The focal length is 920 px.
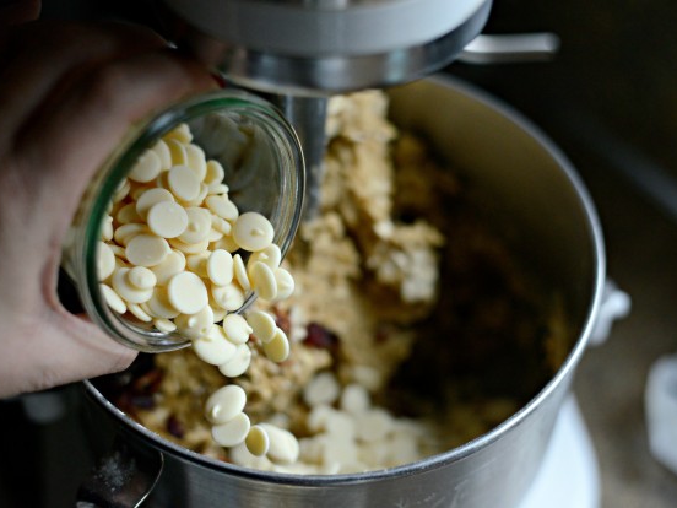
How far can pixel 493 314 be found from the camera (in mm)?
710

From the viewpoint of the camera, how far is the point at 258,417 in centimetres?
55

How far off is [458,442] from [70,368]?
336mm

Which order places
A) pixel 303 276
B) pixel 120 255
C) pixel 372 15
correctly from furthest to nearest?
1. pixel 303 276
2. pixel 120 255
3. pixel 372 15

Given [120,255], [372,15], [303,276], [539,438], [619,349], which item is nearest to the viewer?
[372,15]

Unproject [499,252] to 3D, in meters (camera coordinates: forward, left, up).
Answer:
(0.70, -0.12, 0.00)

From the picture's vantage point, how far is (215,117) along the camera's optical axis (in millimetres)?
454

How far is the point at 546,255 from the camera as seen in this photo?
2.21ft

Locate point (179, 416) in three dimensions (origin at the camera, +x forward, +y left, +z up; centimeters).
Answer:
(53, 9, -9)

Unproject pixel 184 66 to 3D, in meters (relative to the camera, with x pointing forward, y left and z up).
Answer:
(0.38, 0.06, 0.08)

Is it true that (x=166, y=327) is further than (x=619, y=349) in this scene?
No

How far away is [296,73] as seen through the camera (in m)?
0.36

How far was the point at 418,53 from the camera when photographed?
0.37 metres

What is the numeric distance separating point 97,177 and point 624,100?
73cm

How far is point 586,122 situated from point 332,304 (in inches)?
19.4

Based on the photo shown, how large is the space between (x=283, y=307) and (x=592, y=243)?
0.63 feet

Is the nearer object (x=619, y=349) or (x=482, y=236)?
(x=482, y=236)

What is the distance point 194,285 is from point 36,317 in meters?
0.07

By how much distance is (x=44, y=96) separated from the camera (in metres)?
0.38

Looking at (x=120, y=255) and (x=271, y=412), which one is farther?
(x=271, y=412)

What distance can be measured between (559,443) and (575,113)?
48 centimetres

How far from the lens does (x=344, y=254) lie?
0.63 metres

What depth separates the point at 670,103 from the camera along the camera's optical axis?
93 cm
